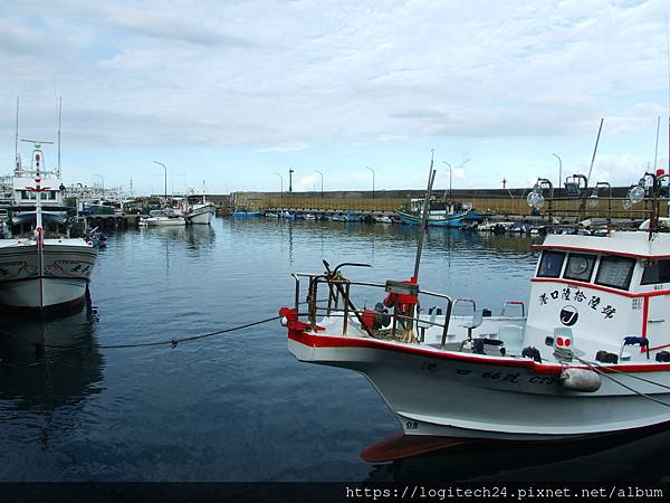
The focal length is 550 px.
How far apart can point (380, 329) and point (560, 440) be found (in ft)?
14.3

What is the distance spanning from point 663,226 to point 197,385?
12.9 m

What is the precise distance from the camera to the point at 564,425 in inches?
427

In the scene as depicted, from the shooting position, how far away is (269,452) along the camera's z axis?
37.4 ft

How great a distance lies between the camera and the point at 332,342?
9.55 m

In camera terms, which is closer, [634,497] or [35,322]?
[634,497]

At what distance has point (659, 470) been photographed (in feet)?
36.7

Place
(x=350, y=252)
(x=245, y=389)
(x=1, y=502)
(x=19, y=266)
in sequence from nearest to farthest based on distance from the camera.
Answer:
(x=1, y=502) → (x=245, y=389) → (x=19, y=266) → (x=350, y=252)

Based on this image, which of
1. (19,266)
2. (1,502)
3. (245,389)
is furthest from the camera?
(19,266)

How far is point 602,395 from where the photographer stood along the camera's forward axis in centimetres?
1066

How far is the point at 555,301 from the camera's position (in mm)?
12664

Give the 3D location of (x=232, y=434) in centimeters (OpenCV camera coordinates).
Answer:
(-227, 405, 1221)

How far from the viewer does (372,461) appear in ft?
36.6

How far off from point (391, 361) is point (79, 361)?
464 inches

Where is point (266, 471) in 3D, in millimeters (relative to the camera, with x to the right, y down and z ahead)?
(-1330, 4249, 10648)

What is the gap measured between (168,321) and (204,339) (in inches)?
138

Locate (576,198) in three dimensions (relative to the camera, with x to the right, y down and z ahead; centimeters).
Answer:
(589, -129, 1341)

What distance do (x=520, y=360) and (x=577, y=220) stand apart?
19.1 ft

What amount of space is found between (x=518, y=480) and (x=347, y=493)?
3375 millimetres

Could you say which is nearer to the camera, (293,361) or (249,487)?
(249,487)

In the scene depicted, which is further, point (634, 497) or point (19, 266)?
point (19, 266)

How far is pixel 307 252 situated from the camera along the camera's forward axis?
5041cm

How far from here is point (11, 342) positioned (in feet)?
64.3
